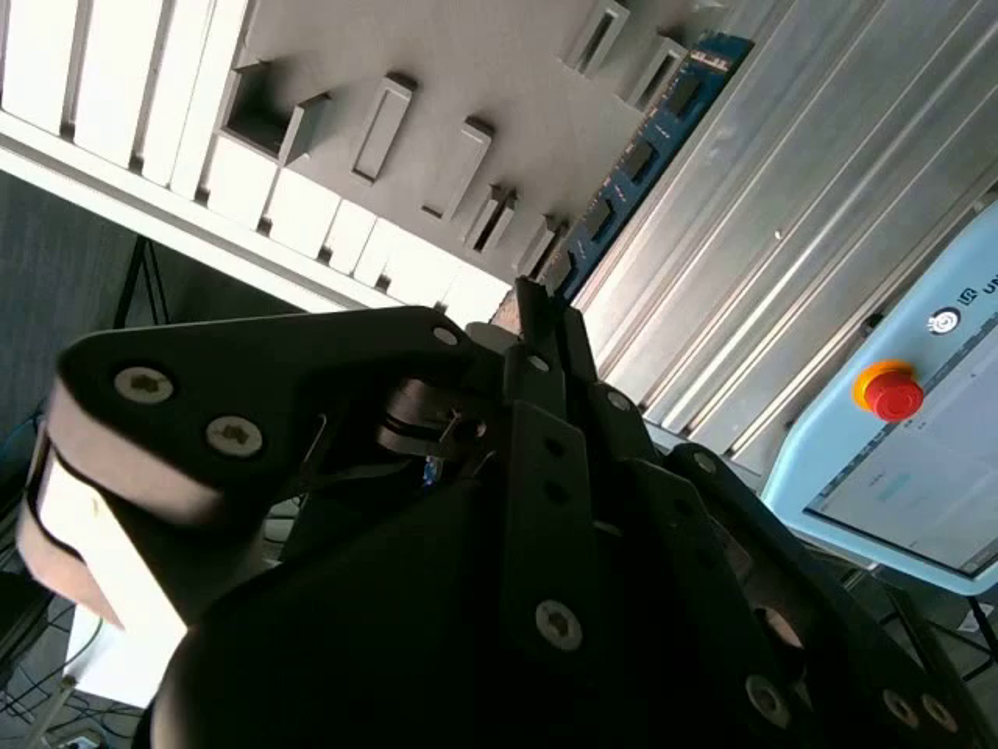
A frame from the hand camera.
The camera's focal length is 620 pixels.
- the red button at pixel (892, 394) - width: 0.03 m.
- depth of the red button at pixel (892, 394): 0.36 m.
